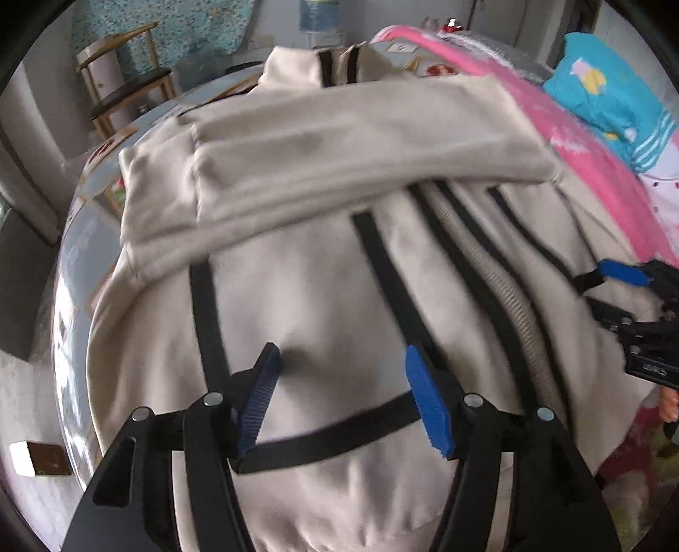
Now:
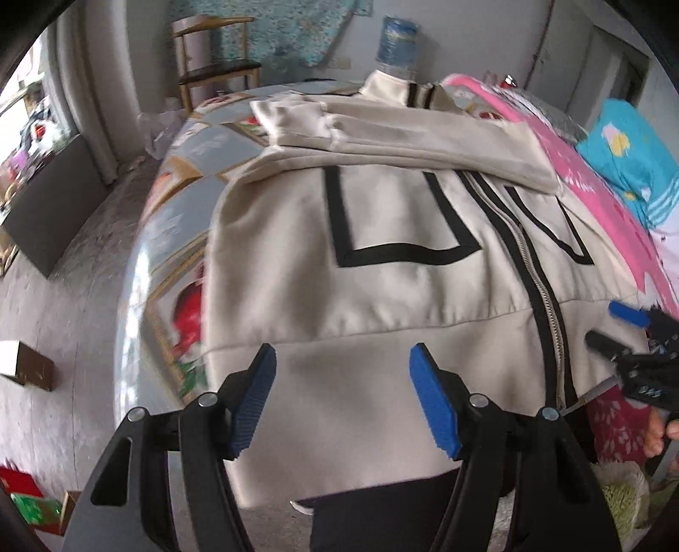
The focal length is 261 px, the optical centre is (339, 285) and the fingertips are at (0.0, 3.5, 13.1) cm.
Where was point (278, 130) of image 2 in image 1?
[130, 212]
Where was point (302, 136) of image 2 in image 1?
[153, 219]
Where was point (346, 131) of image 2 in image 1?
[219, 177]
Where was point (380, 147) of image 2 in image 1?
[270, 194]
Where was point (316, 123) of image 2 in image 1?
[180, 173]
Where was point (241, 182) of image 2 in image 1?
[97, 342]
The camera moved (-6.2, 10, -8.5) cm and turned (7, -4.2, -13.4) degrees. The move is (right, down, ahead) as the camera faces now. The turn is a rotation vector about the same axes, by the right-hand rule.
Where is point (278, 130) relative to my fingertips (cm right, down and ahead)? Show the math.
In image 1: (130, 212)
Lens distortion: too large to triangulate
Estimated depth ≈ 23.8 cm
Right of the camera ≈ -6.6 cm
Down from the camera ≈ -16.6 cm
From the fingertips = (right, down, depth) - fingertips = (-6.6, -16.6, 23.8) - (0.0, 3.5, 13.1) = (-6.6, -20.1, 10.7) cm
If I closed now, would that point be between the fingertips? no
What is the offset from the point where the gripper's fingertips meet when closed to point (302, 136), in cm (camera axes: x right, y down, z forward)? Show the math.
In image 1: (153, 219)
Lens distortion: too large to triangulate
Estimated depth ≈ 23.6 cm
Right of the camera ≈ -3.9 cm
Down from the camera ≈ -15.3 cm
From the fingertips = (right, down, depth) - fingertips = (-3.9, -15.3, 23.6) - (0.0, 3.5, 13.1) = (-3.9, -18.8, 10.5) cm
If I closed now, would that point be between the fingertips? no
